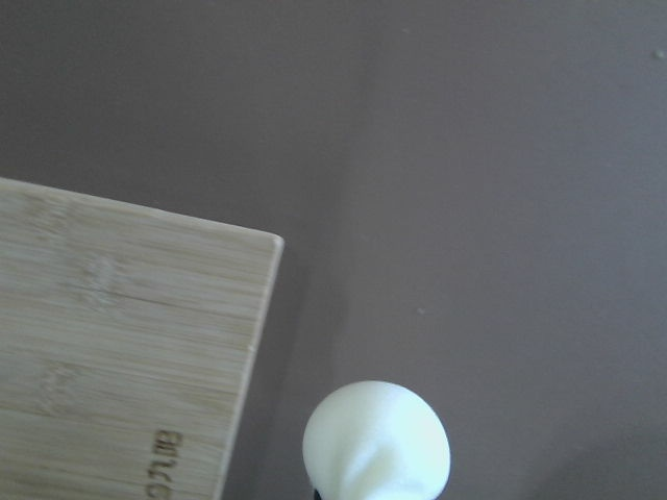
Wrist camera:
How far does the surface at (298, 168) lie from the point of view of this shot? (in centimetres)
The depth is 22.1 cm.
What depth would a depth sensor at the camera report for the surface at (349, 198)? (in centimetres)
Approximately 22.6 cm.
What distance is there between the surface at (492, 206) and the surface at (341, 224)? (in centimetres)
It comes to 7.5 cm.
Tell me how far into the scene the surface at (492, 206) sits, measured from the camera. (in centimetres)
Maybe 23.6 cm.
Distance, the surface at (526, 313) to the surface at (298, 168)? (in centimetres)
Around 13.5 cm.
